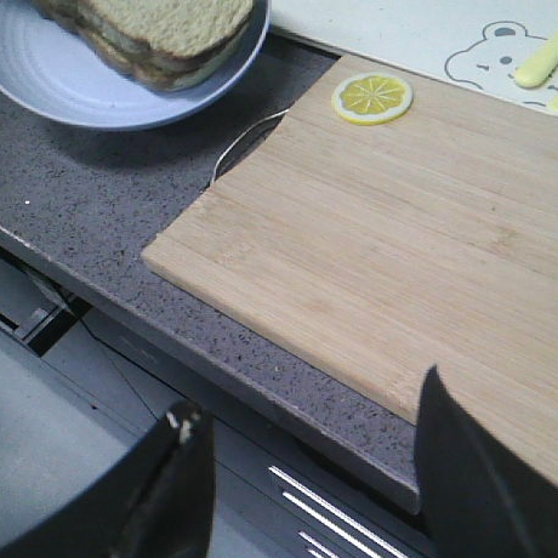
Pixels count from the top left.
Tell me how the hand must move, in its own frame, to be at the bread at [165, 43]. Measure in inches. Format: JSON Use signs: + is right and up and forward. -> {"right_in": -4.0, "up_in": 3.0, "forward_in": 14.3}
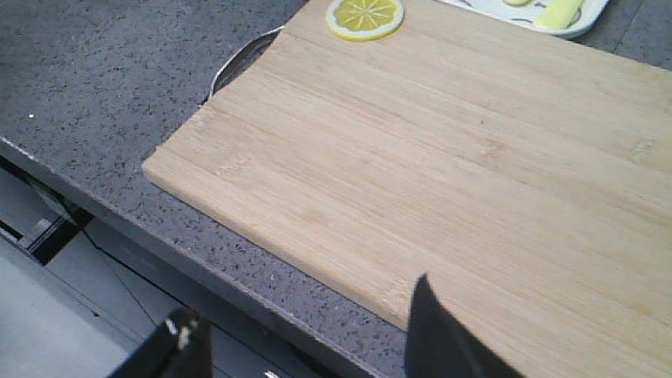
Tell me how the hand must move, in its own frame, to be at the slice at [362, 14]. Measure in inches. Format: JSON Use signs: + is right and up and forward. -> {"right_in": 1.9, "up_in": 1.6, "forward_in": 14.1}
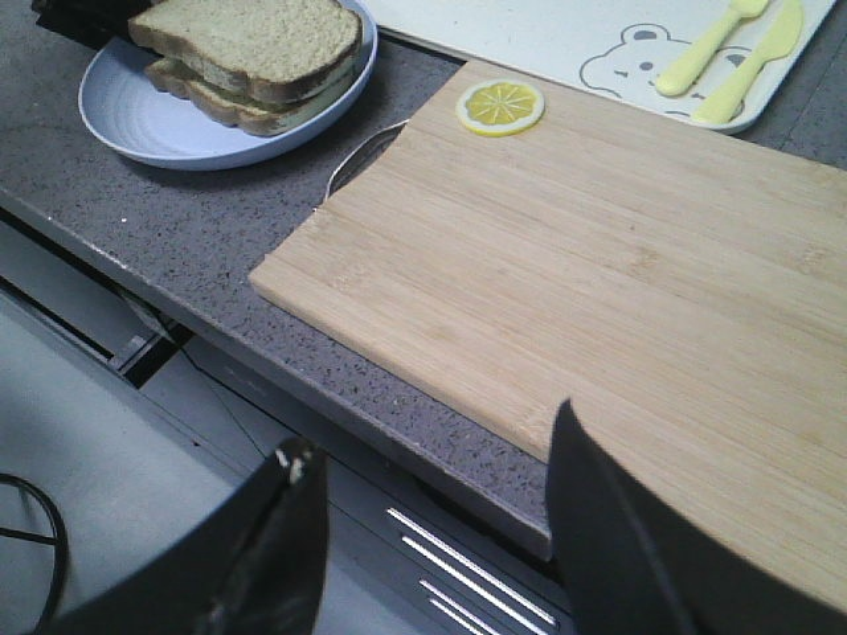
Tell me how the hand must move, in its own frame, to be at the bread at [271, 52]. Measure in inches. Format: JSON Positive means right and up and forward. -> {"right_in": -4.2, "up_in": 2.9, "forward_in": 15.0}
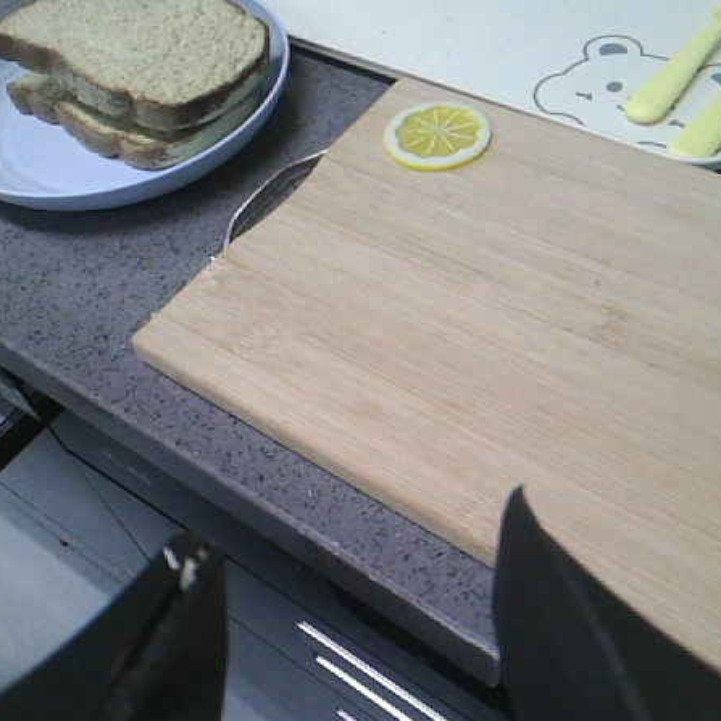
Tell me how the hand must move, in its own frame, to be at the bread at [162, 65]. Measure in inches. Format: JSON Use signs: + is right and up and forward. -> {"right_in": -4.2, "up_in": 2.9, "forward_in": 15.1}
